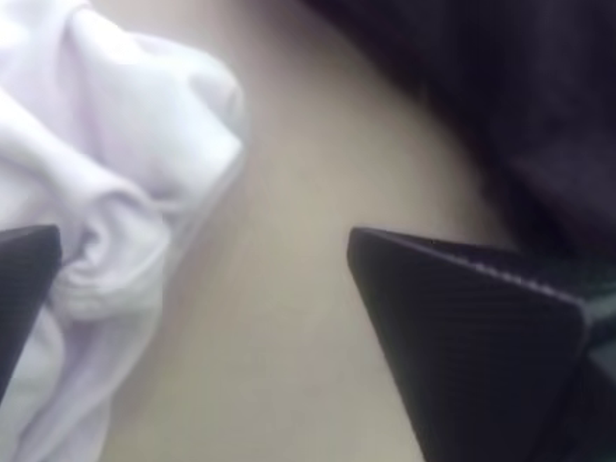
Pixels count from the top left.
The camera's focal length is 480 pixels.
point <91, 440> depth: 186 millimetres
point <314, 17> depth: 141 millimetres
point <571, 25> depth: 100 millimetres
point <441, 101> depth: 129 millimetres
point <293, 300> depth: 167 millimetres
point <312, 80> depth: 146 millimetres
